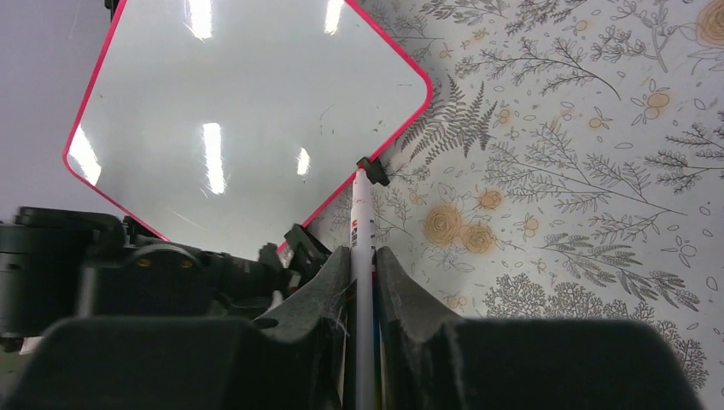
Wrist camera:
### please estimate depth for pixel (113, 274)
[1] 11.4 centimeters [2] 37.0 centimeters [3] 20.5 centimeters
3

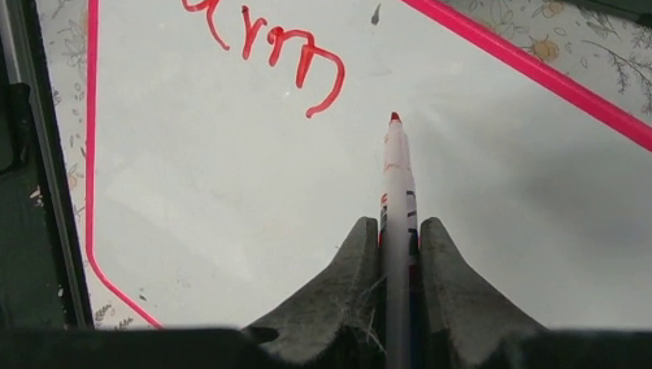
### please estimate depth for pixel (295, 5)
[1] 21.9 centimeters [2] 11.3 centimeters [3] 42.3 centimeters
1

